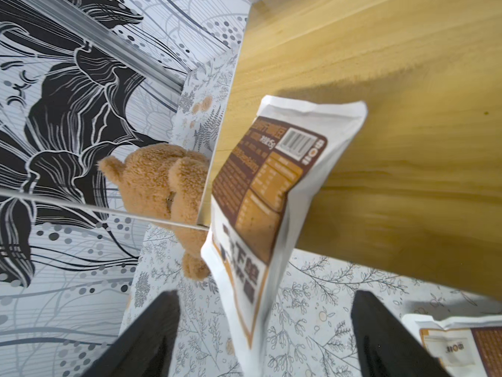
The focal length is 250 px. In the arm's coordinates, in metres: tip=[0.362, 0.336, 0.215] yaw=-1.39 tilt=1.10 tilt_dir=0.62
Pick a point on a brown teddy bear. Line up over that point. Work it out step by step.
Brown teddy bear: pixel (160, 176)
Spot straight below the gripper: (272, 304)
Error right in the picture: about -0.270 m
Error up in the picture: about 0.153 m
Picture right, in the arm's axes = (cos(yaw), sin(yaw)) = (cos(-1.39), sin(-1.39)) = (0.180, -0.984)
Picture up, in the arm's axes = (-sin(yaw), cos(yaw)) = (0.984, 0.180)
Move = error right * picture right + error up * picture up = -0.270 * (0.180, -0.984) + 0.153 * (0.984, 0.180) = (0.102, 0.293) m
New position = tip + move = (0.362, 0.336) + (0.102, 0.293) = (0.464, 0.629) m
Distance to move = sqrt(0.102^2 + 0.293^2) = 0.310 m
Already lined up (within 0.02 m)? 0.310 >= 0.02, so no
